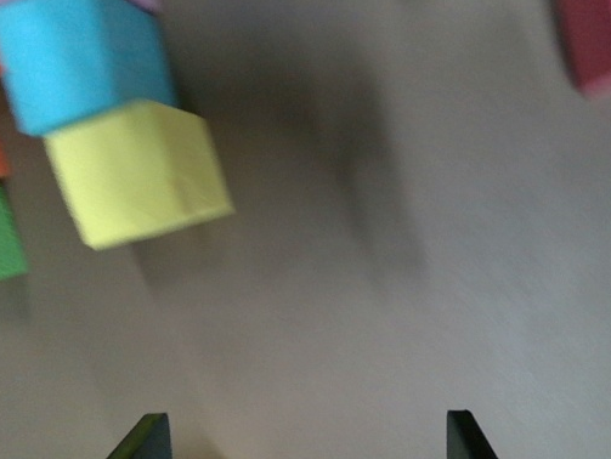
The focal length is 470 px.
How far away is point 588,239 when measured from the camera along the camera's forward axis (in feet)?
0.820

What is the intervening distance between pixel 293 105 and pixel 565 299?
0.192 metres

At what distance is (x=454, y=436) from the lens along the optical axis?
0.429ft

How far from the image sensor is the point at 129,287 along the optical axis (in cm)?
31.3

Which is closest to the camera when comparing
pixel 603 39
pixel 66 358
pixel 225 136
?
pixel 603 39

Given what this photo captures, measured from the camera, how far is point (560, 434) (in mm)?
263

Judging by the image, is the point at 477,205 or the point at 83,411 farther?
the point at 83,411

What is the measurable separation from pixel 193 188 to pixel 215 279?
71mm

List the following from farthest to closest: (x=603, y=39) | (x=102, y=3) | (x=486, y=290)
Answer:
1. (x=486, y=290)
2. (x=102, y=3)
3. (x=603, y=39)

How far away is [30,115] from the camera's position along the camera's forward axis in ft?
0.808

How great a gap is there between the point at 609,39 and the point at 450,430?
184mm

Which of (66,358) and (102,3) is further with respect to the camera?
(66,358)

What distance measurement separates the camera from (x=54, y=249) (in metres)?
0.322

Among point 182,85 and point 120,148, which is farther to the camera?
point 182,85

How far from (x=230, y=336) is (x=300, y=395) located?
58 mm

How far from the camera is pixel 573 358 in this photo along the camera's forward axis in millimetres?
258

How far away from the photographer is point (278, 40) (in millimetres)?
276

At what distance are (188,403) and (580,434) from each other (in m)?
0.245

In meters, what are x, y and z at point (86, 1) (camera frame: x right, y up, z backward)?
(-0.104, 0.109, -0.235)

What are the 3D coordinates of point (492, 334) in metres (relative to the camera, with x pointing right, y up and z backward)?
(0.110, -0.062, -0.266)

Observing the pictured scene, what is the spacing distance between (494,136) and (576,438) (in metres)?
0.185

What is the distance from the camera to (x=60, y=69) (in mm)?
240

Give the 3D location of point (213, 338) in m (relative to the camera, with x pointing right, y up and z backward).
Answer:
(-0.059, -0.070, -0.304)
